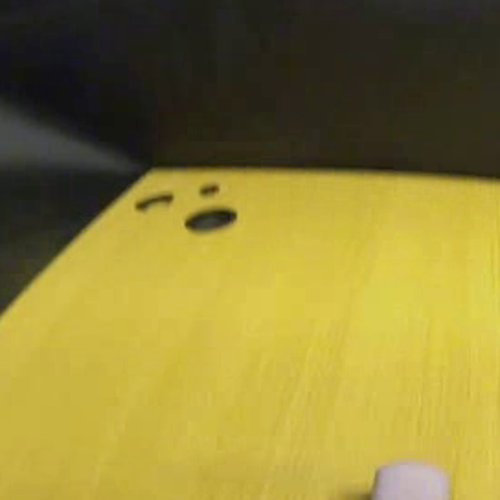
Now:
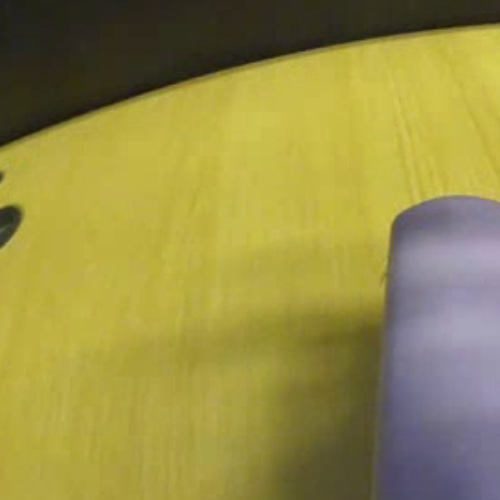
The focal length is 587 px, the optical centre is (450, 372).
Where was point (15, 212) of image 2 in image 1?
[227, 214]
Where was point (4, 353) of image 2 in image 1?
[210, 284]
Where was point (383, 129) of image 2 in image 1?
[485, 235]
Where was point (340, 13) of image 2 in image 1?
[479, 158]
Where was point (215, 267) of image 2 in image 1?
[370, 277]
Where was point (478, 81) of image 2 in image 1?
out of view
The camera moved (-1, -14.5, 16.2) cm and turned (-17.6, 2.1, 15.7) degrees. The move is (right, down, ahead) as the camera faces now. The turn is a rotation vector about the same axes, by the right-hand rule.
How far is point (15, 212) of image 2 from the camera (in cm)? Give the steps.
Same point in image 1: (227, 214)
Lens distortion: too large to triangulate
Depth by eye ≈ 31.2 cm
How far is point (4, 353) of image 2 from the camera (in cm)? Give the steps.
Same point in image 1: (210, 284)
Lens distortion: too large to triangulate
Depth by eye ≈ 25.1 cm
